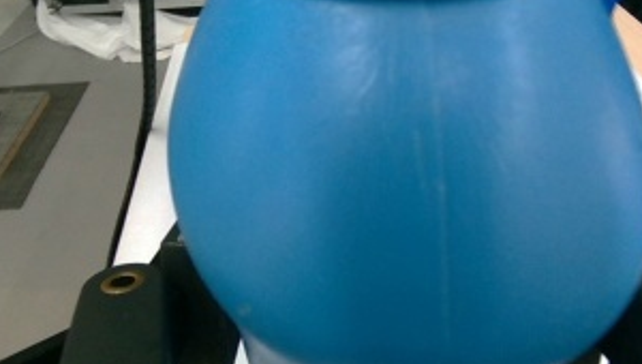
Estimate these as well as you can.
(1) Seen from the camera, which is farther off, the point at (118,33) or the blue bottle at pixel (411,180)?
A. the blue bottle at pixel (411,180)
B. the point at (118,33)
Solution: B.
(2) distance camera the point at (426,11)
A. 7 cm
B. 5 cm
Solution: B.
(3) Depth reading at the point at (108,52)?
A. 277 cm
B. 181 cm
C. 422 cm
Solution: B.
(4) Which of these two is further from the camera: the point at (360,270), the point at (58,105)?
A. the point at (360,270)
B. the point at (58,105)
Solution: B.
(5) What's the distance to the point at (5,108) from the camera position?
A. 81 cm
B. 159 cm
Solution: B.
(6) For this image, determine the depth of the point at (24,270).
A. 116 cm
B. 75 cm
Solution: A.
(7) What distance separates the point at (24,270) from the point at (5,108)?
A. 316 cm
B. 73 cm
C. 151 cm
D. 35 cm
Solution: B.
